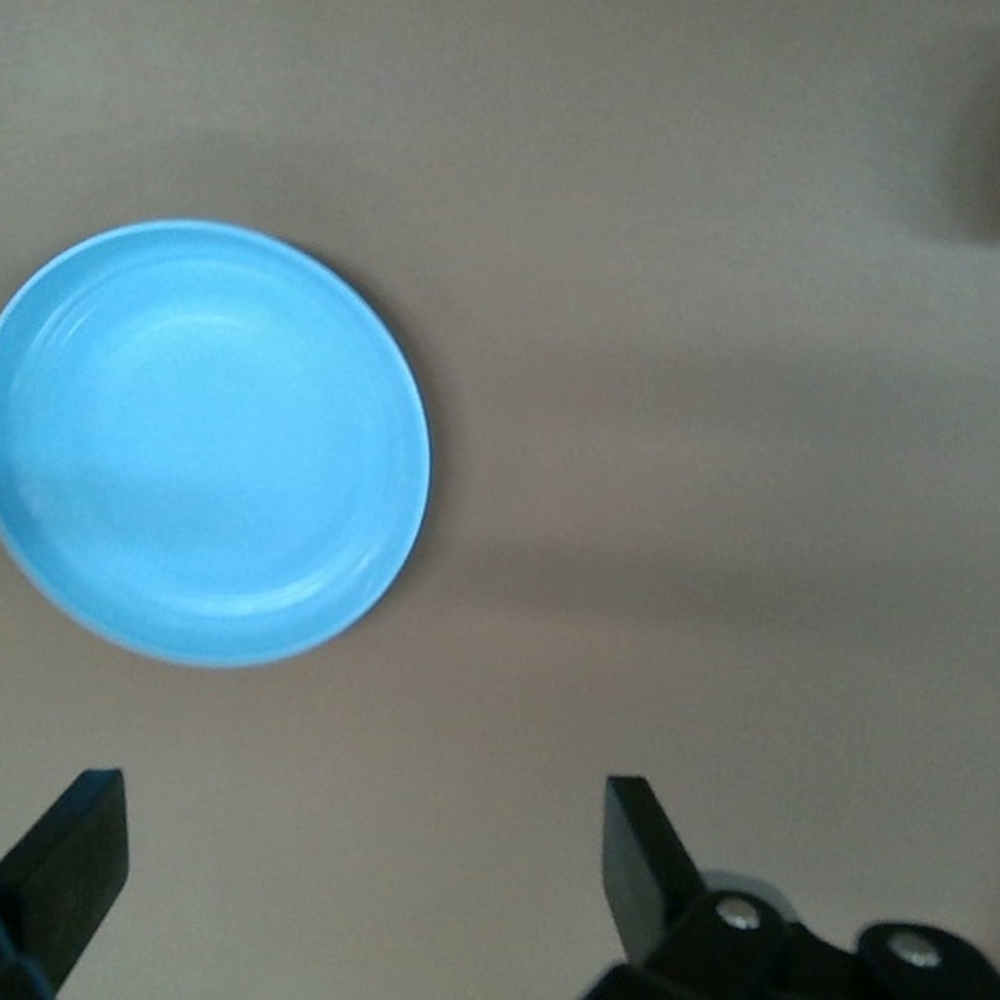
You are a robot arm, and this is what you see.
How far left or right, up or down, and forward or back must the fingertips move to reach the blue plate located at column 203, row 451, in inches? Leave out the unit. Count right and up and forward as positive.
(-3.5, +2.2, +8.4)
